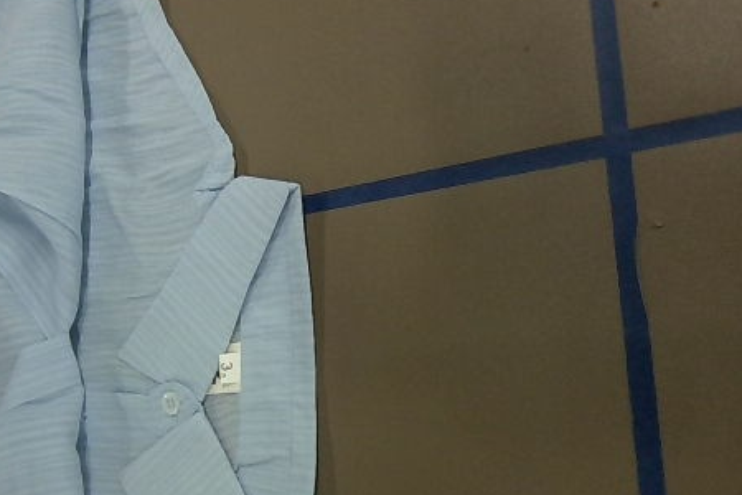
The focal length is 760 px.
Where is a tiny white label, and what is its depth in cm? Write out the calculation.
Location: (226, 367)
Opposite edges: (225, 350), (225, 393)
Size in the image = 393 - 350 = 43 px
Physical size ≈ 2.2 cm
Depth = focal length * physical size / size in the image = 760 * 2.2 / 43 = 38.9 cm
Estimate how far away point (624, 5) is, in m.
0.326
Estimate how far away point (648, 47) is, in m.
0.319
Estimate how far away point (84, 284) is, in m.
0.435
